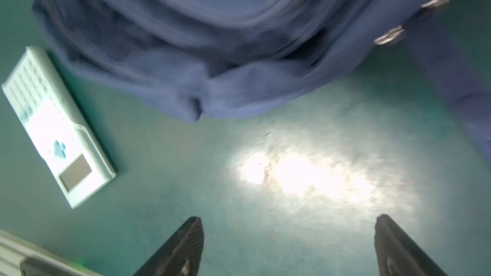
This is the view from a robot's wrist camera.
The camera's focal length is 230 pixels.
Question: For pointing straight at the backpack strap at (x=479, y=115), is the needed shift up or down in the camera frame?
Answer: Up, in the image.

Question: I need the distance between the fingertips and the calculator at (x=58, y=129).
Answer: Roughly 31.1 cm.

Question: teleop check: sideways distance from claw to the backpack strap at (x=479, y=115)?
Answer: 13.1 cm right or so.

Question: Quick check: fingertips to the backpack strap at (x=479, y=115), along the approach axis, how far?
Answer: It's 6.8 cm.

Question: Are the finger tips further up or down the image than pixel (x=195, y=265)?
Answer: The finger tips are further up in the image.

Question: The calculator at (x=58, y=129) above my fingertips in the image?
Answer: Yes.

